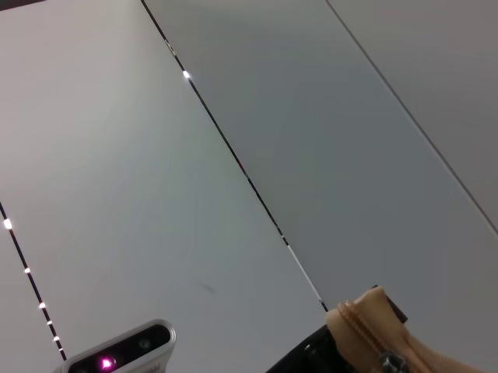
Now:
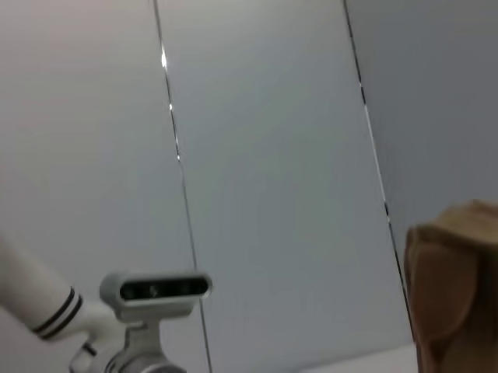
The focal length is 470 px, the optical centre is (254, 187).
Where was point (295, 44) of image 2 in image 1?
[168, 174]
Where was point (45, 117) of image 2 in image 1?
out of view
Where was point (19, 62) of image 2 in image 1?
out of view
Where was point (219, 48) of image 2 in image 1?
[81, 209]
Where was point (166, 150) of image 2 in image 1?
[44, 355]
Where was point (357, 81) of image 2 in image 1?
[250, 189]
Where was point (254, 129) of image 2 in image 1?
[148, 286]
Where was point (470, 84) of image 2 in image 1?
[355, 171]
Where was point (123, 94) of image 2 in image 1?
out of view
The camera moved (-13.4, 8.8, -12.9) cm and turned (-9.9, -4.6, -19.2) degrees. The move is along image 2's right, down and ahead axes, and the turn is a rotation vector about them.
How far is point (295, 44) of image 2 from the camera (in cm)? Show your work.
Match in image 1: (168, 174)
Lens distortion: small
Corrected for the turn = (168, 174) rotated by (9.9, 4.6, 19.2) degrees = (227, 72)
Disparity in x = 227 − 295 = -68 px
Pixels from centre = 227 − 254 = -27 px
Depth = (focal length × move right − pixels from centre × move ahead) / disparity = (470 × (-13.4) − (-27) × (-12.9)) / (-68) = (-6298 − 348.3) / (-68) = -6646.3 / (-68) = 97.7 cm
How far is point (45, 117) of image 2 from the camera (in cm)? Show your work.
Match in image 1: out of view, so can't triangulate
Estimated depth ≈ 83.6 cm
